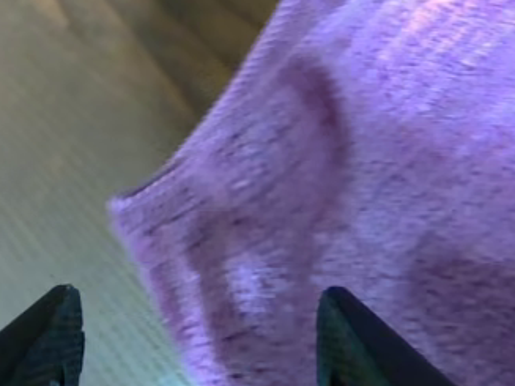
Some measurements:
sideways and up-down gripper shift to the purple cloth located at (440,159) - Right by 5 cm, up by 2 cm.
the purple cloth offset from the gripper tips along pointing direction - 3 cm.
